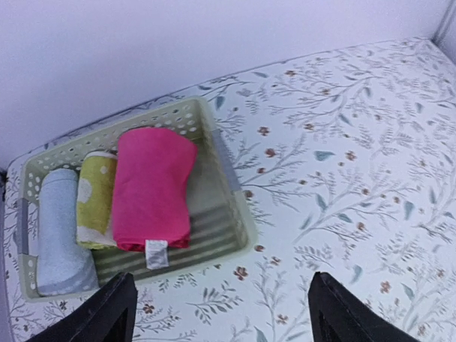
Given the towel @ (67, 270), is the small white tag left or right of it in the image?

right

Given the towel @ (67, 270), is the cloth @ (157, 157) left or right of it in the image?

right

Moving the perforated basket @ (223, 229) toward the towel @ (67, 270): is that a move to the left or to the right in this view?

left

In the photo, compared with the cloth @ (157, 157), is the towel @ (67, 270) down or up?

down

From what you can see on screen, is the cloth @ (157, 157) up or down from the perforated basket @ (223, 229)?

up

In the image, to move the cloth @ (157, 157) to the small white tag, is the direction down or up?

down

